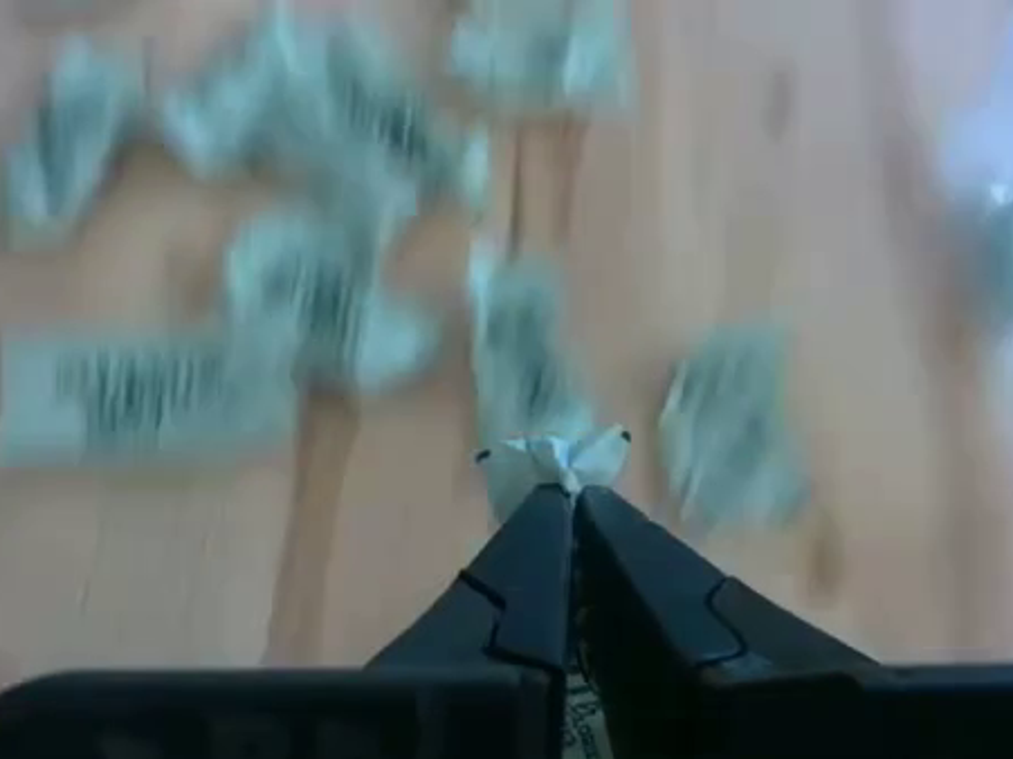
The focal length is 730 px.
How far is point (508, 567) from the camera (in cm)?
7.7
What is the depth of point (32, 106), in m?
0.173
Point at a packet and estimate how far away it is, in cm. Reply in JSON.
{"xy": [52, 176], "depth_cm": 15.9}
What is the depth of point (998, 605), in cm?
18.3
